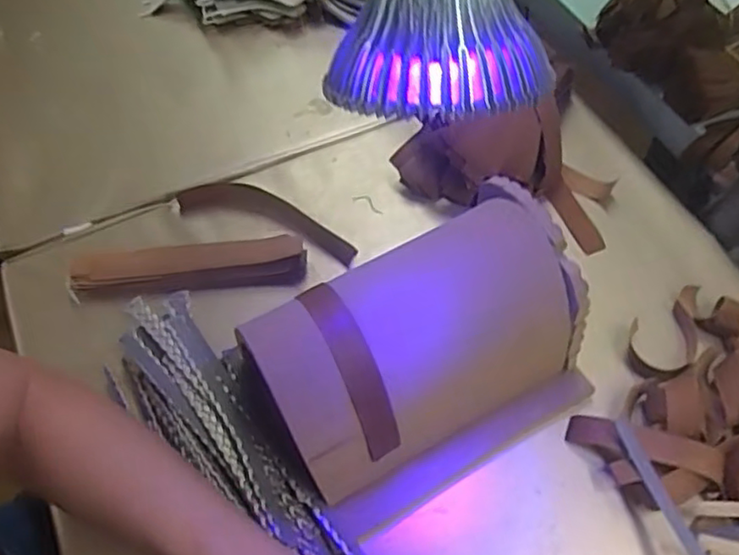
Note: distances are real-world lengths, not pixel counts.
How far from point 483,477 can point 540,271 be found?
0.141 meters

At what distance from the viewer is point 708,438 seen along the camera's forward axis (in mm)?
406

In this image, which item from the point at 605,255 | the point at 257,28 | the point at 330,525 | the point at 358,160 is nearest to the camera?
the point at 330,525

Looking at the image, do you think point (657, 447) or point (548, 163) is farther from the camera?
point (548, 163)

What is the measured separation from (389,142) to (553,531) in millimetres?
341

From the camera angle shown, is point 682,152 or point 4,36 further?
point 4,36

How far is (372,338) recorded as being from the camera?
1.255 ft

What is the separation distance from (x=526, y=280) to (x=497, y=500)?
5.70 inches

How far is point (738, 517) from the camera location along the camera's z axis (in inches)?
15.26

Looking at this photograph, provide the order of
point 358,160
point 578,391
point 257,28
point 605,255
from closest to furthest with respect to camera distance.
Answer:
point 578,391
point 605,255
point 358,160
point 257,28

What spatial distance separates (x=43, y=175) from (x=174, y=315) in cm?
30.0

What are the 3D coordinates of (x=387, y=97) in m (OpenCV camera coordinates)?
(0.006, -0.065, 0.233)

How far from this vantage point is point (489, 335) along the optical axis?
0.397 metres

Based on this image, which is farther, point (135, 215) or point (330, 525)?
point (135, 215)

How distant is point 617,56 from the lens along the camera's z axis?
22.55 inches

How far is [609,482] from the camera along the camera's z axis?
0.419 metres

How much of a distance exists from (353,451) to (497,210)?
17.3cm

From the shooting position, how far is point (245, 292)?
1.648 ft

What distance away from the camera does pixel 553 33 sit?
2.010 ft

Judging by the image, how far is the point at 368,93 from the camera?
0.236m

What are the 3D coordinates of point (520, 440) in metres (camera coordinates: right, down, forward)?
(0.102, 0.110, 0.434)

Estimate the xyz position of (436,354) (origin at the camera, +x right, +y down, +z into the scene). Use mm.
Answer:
(41, 47, 393)

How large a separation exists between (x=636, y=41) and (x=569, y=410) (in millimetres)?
333
